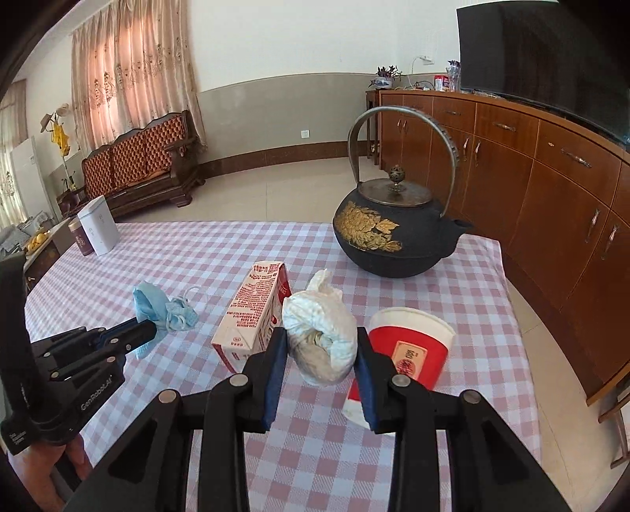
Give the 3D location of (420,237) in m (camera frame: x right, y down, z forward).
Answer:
(0.102, -0.034, 0.223)

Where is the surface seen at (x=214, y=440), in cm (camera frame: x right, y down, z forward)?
(-2.8, 4.5, 4.9)

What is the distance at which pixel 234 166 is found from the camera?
2.315 m

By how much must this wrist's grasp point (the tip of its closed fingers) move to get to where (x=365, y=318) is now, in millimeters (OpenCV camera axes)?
(48, 11, 114)

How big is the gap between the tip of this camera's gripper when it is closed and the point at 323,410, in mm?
87

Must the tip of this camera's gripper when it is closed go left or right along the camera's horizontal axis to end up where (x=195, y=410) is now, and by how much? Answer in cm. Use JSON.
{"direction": "left", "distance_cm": 4.3}

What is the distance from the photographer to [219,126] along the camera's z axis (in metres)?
2.011

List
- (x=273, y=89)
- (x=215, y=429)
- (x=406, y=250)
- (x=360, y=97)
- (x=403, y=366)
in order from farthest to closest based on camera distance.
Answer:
(x=360, y=97)
(x=273, y=89)
(x=406, y=250)
(x=403, y=366)
(x=215, y=429)

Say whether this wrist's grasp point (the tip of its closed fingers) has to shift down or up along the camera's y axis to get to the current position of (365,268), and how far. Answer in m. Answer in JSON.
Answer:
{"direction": "up", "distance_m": 0.041}

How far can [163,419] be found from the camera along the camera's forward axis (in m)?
0.052

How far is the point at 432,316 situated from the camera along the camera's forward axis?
154 millimetres

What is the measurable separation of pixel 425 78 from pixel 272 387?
88.99 inches

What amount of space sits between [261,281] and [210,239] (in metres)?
0.232

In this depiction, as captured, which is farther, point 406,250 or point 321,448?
point 406,250

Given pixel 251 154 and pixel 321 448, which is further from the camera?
pixel 251 154

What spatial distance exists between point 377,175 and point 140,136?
2437 mm

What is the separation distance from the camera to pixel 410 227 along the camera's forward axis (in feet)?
0.733

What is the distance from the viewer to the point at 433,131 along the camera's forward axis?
116.3 centimetres

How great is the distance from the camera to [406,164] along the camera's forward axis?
5.280ft

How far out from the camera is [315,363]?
0.103 meters

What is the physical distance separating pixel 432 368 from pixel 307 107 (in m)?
2.578

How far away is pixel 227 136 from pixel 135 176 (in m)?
1.086

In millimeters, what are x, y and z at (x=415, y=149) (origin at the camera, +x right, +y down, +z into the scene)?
(674, -846, 1426)

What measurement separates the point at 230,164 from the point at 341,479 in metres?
2.704

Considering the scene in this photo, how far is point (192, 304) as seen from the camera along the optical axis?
27.8 centimetres

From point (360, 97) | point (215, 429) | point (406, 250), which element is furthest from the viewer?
point (360, 97)
